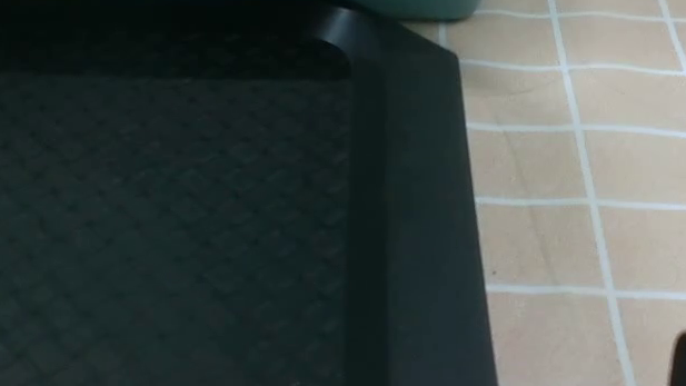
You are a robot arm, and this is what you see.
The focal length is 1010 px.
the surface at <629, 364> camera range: 28.1 cm.
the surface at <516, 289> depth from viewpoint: 30.2 cm.
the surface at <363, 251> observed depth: 30.9 cm.
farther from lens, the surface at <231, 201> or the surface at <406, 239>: The surface at <231, 201>.
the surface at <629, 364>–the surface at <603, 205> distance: 6.5 cm.
